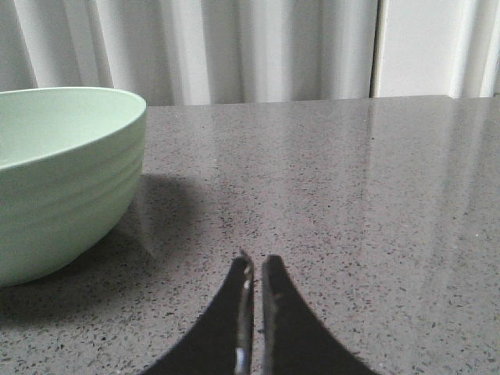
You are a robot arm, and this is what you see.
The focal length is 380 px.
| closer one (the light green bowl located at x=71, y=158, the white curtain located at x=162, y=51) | the light green bowl |
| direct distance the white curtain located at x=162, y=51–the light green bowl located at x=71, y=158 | 504mm |
